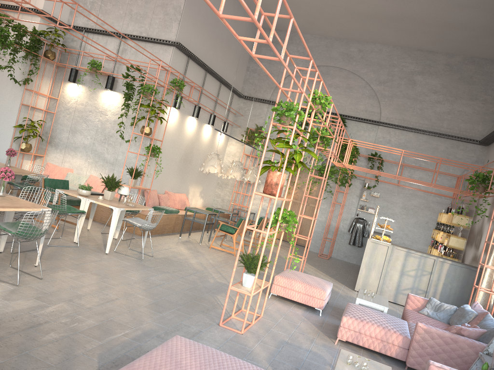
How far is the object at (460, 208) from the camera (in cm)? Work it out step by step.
Edges: (462, 200), (460, 214)
Real span ≈ 36.6 cm
Span in pixels = √((462 - 460)² + (214 - 200)²) = 14 px
Focal length ≈ 430 px
Distance from the camera = focal length · real span / span in pixels = 430 · 36.6 / 14 = 1124.1 cm
